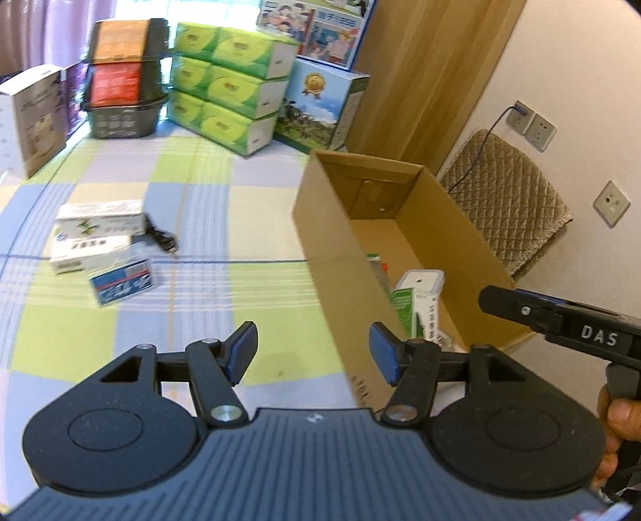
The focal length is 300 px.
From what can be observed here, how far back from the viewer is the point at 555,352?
1.977ft

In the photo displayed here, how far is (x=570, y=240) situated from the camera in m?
0.575

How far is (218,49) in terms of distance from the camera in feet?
1.472

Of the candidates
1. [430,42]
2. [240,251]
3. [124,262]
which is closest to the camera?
[124,262]

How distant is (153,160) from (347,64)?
0.440 metres

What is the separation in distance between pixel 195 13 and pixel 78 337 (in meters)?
1.699

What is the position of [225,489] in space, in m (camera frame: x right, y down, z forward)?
(-0.015, 0.040, 0.038)

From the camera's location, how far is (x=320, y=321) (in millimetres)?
378

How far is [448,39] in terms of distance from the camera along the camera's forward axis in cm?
61.8

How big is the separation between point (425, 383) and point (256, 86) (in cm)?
54.1

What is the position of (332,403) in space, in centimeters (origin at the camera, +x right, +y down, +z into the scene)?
(1.9, 16.5, 30.6)

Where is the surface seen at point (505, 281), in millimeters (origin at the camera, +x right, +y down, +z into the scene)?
(256, 35, 343)

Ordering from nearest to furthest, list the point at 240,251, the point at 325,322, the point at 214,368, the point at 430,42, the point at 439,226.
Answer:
the point at 214,368, the point at 325,322, the point at 240,251, the point at 439,226, the point at 430,42

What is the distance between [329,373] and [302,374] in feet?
0.105

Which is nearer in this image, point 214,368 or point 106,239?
point 214,368

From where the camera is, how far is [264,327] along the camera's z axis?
349 millimetres

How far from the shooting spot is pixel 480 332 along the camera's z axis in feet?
1.257

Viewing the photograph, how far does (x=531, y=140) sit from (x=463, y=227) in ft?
1.815

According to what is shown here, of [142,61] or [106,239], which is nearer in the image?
[106,239]

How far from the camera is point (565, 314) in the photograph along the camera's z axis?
0.115m

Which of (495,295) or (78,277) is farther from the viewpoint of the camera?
(78,277)

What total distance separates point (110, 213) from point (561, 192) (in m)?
0.968

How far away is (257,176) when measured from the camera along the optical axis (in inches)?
21.53
